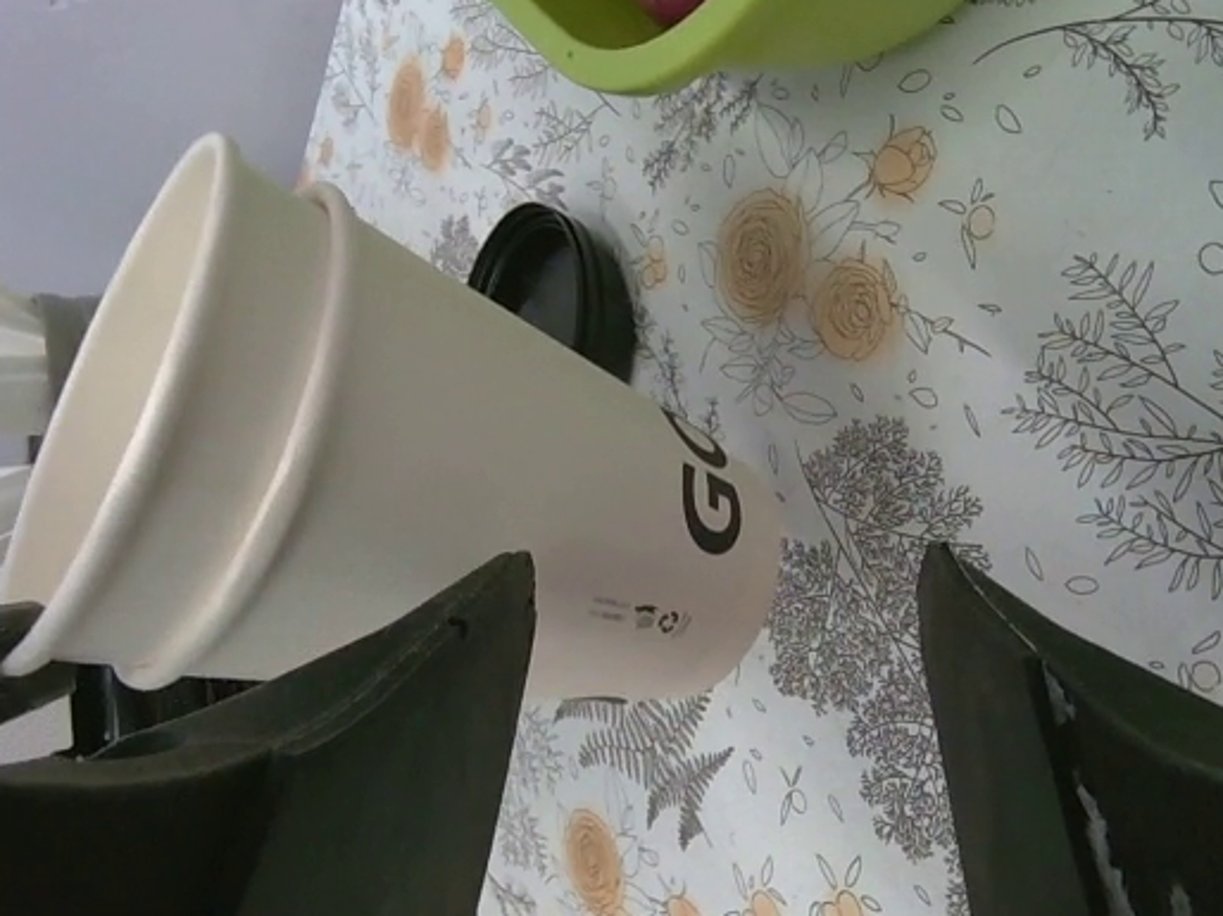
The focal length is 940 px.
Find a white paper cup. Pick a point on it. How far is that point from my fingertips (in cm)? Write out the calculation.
Where the fingertips would meet: pixel (727, 576), depth ~ 14.9 cm
White paper cup: pixel (303, 431), depth ~ 12.7 cm
Ahead = object depth - fingertip depth = 12.7 - 14.9 = -2.2 cm
Right of the fingertips ~ -5.7 cm
Down from the fingertips ~ -2.2 cm
Total distance = sqrt(ahead**2 + right**2 + down**2) = sqrt((-2.2)**2 + (-5.7)**2 + (-2.2)**2) = 6.5 cm
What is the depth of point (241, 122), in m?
0.596
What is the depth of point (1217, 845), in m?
0.059
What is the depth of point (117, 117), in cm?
55.9
